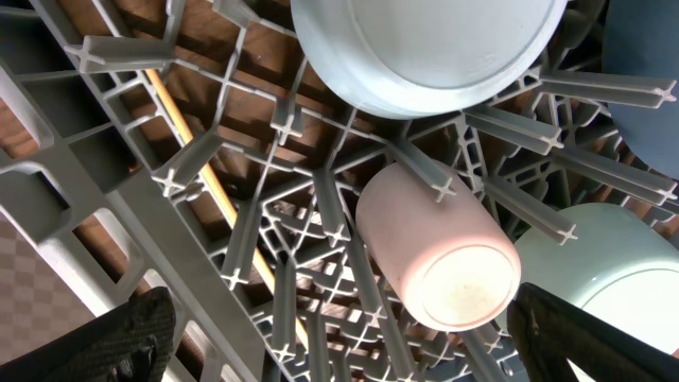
the pale-green bowl at (614, 264) / the light-blue bowl at (425, 53) distance (inches): 6.2
the pink cup at (440, 255) aperture needed (inches): 2.3
nearer item, the pale-green bowl at (614, 264) vs the light-blue bowl at (425, 53): light-blue bowl
max dimension of the pink cup at (440, 255) (inches): 3.9
est. distance the pink cup at (440, 255) to the wooden stick at (220, 196) (inches): 5.6
